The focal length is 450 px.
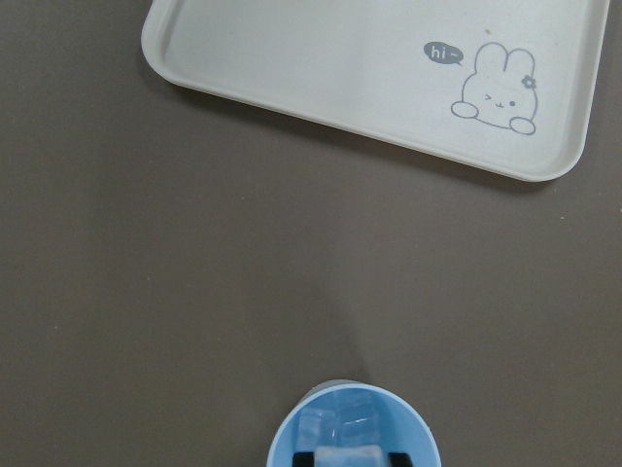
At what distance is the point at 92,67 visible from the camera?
31.3 cm

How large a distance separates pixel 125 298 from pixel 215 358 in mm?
69

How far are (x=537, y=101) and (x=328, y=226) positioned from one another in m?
0.17

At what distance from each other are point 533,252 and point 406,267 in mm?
85

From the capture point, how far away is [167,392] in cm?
27.8

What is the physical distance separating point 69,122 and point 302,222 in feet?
0.57

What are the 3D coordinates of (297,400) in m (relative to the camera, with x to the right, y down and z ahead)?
(-0.009, 0.104, 0.278)

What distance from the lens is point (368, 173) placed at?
304 millimetres

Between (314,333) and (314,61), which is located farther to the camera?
(314,61)

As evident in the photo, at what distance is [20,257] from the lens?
28.9 centimetres

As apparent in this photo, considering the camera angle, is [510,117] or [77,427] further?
[510,117]

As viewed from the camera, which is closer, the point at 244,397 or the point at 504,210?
the point at 244,397

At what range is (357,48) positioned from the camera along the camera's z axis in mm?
318

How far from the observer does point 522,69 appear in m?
0.32

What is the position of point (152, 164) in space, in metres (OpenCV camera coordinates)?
(-0.108, -0.045, 0.302)

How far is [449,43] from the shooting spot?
320 mm

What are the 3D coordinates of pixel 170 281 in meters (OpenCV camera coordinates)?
(-0.091, 0.032, 0.289)

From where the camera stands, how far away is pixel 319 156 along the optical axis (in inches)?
12.03

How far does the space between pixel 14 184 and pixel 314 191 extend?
199 mm

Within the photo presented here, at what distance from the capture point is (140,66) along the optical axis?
314 millimetres

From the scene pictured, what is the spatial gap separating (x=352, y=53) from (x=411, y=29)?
0.05 m
